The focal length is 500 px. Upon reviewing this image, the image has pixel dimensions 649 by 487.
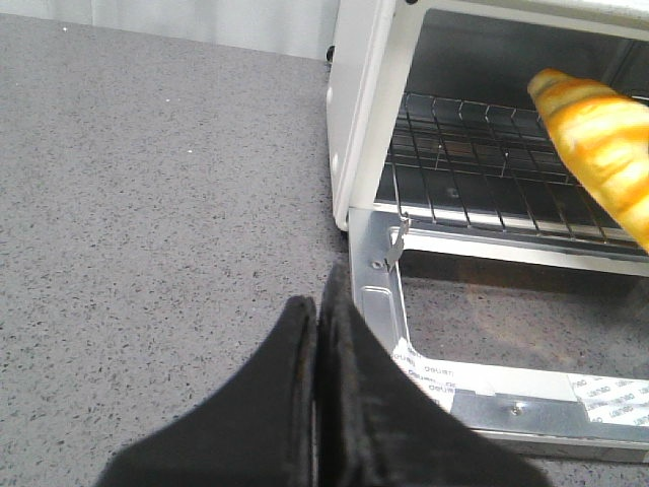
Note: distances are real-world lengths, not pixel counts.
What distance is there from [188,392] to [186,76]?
408 millimetres

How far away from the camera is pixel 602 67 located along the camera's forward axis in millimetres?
505

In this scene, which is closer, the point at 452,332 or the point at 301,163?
the point at 452,332

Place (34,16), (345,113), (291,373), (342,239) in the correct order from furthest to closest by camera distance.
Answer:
(34,16), (342,239), (345,113), (291,373)

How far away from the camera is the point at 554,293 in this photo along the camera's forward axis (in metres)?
0.38

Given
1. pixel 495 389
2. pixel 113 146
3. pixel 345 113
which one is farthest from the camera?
pixel 113 146

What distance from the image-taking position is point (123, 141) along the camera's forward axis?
1.488ft

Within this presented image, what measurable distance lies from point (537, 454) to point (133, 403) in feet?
0.72

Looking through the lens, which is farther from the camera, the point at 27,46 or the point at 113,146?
the point at 27,46

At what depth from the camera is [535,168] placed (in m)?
0.46

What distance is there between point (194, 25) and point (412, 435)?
2.233 ft

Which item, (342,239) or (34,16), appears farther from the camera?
(34,16)

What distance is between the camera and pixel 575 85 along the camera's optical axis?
1.182 feet

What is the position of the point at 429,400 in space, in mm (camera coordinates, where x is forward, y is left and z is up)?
(76, -16, -27)

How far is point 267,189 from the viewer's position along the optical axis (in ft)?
1.41

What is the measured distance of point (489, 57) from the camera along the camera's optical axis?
508 millimetres

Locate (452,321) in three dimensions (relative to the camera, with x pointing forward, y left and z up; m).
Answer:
(0.343, -0.088, -0.069)

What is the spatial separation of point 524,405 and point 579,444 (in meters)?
0.03

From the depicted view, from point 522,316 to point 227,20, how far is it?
1.699 feet

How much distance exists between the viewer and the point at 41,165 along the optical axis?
0.41 metres

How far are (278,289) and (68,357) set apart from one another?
0.13 metres

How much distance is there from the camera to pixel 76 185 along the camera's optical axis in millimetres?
396

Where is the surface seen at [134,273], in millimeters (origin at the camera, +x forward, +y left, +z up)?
(334, 128, -35)
